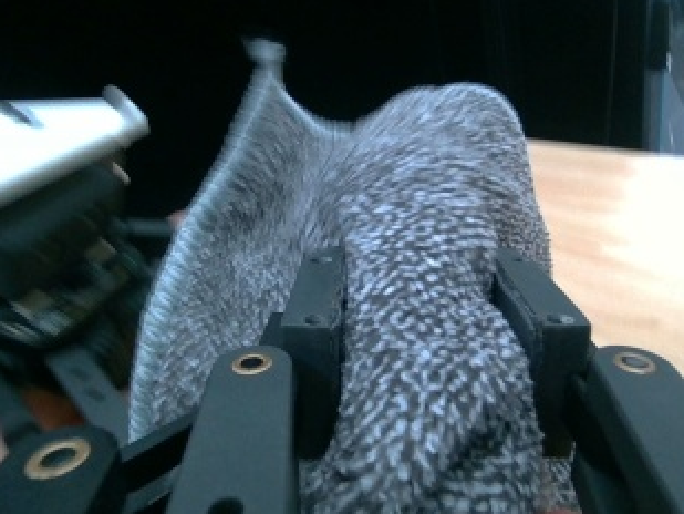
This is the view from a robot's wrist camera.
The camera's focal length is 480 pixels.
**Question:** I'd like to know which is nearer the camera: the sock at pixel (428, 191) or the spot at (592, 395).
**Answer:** the spot at (592, 395)

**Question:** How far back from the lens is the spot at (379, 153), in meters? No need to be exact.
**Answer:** 0.12m

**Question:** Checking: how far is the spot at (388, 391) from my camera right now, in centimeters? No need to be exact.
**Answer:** 7cm

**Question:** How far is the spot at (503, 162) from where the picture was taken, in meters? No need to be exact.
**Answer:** 0.13m

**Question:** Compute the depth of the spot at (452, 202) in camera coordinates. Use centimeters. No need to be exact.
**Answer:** 10cm

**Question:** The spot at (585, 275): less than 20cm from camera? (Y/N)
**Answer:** N

